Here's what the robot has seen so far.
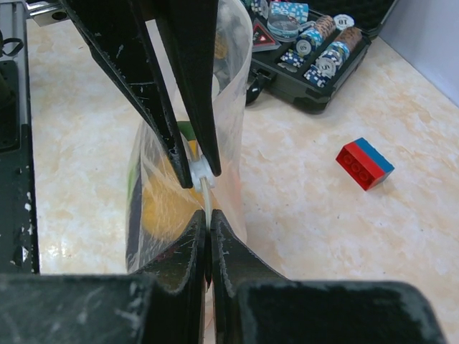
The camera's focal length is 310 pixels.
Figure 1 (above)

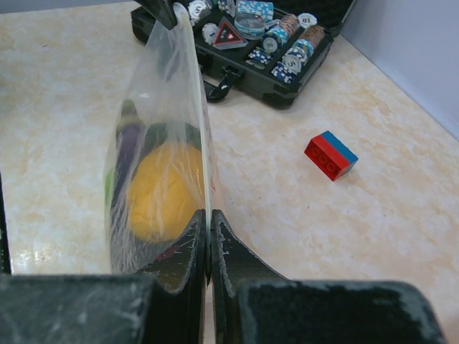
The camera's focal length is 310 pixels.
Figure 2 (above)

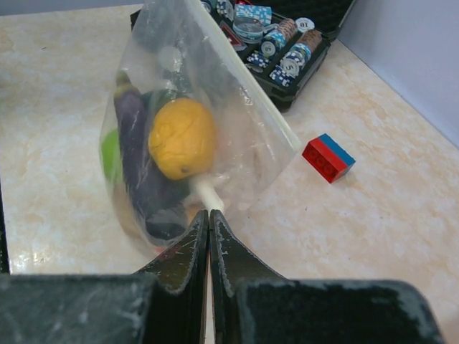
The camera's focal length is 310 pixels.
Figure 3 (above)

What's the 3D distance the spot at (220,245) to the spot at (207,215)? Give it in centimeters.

Around 3.6 centimetres.

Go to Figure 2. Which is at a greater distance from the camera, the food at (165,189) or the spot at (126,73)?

The spot at (126,73) is the farther one.

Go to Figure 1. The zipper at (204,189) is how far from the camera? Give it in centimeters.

The zipper at (204,189) sits about 13.2 centimetres away.

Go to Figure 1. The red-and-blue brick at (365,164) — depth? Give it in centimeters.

About 42.8 centimetres from the camera.

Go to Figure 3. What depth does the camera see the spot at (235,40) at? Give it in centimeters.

Around 55.5 centimetres.

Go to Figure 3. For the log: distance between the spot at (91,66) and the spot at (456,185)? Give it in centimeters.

The distance is about 64.5 centimetres.

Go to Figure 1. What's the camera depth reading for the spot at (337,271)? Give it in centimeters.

Close to 36.7 centimetres.

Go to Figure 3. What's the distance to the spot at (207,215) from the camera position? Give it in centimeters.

The depth is 13.5 centimetres.

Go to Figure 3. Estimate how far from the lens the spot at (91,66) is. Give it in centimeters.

About 53.4 centimetres.

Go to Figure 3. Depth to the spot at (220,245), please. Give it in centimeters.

9.9 centimetres or so.

